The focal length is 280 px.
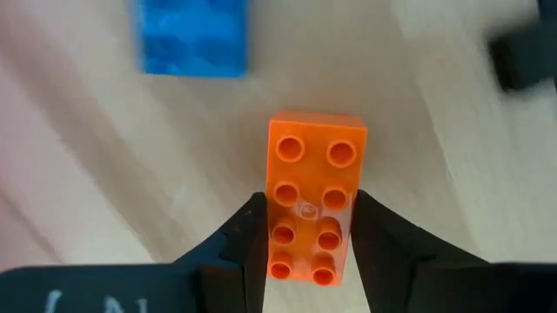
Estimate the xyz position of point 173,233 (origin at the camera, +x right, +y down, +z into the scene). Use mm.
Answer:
(-49, 34, 129)

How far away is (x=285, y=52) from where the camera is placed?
10.3 centimetres

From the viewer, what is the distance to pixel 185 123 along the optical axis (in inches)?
4.45

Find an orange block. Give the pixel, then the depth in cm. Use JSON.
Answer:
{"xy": [314, 200], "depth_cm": 9.5}

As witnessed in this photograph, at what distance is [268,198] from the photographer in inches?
3.87

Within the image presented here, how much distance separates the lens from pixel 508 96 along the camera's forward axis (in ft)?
0.345

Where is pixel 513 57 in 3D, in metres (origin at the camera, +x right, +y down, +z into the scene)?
(0.081, -0.035, 0.097)

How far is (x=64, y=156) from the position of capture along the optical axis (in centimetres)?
11.9

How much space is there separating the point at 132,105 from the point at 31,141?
49 millimetres

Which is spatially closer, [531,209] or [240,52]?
[240,52]

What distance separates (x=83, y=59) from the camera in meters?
0.107

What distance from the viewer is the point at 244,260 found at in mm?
64

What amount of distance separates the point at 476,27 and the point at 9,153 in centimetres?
19.2

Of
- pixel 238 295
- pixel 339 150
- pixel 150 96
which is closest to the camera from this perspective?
pixel 238 295

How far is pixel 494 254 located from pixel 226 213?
12.3cm

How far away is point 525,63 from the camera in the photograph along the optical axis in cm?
9.8

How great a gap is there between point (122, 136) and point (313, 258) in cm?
9.1

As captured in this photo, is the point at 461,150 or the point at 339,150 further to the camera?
the point at 461,150
